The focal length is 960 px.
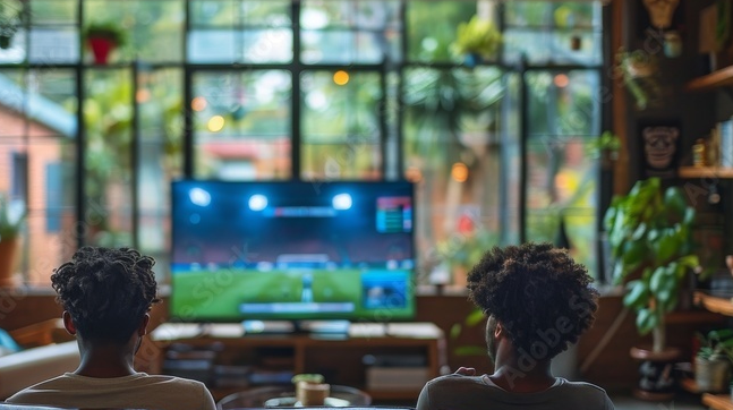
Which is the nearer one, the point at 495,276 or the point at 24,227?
the point at 495,276

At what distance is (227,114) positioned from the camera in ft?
20.3

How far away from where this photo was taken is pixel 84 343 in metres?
2.28

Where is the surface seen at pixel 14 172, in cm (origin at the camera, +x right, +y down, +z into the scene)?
(-225, -21, 601)

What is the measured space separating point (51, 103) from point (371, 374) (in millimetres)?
2701

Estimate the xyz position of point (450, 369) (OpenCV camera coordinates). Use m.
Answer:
(0.52, 1.02, 5.98)

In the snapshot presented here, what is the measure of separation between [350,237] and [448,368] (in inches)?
38.1

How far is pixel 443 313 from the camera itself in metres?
6.01

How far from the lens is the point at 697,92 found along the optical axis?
6.12m

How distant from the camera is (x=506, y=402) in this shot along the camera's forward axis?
2225mm

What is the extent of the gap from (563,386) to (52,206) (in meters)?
4.58

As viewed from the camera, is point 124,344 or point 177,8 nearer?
point 124,344

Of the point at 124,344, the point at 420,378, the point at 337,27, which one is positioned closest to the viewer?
the point at 124,344

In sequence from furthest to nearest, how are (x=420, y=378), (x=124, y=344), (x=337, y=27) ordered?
1. (x=337, y=27)
2. (x=420, y=378)
3. (x=124, y=344)

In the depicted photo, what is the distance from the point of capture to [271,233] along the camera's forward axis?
537 centimetres

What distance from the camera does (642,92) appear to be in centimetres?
608

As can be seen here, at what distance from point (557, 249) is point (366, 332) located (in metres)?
3.03

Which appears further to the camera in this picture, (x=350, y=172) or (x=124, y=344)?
(x=350, y=172)

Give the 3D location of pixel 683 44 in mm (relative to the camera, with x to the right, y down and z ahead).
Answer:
(1950, -985, 6147)

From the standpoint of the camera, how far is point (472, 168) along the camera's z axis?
6.89m

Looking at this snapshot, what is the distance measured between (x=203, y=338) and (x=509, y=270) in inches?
124

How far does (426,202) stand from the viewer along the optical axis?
21.9ft

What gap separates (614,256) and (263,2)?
2671 millimetres
